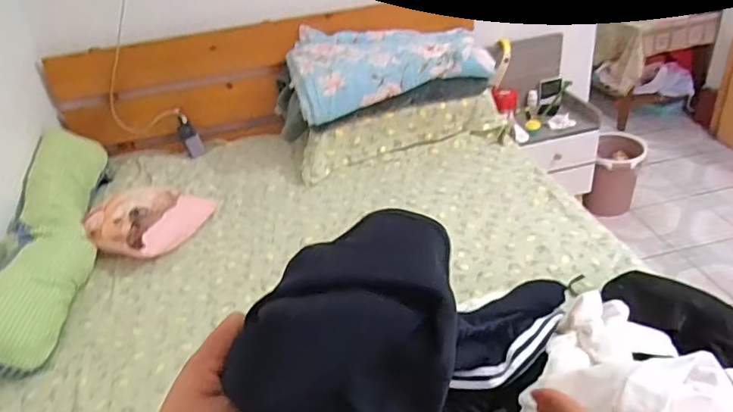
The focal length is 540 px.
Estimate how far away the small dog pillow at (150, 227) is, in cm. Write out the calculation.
Endpoints: (84, 219), (208, 219)
Actual size: about 33.2 cm
Apparent size = 208 - 84 = 124 px
Distance from the camera = focal length * actual size / apparent size = 540 * 33.2 / 124 = 144.6 cm
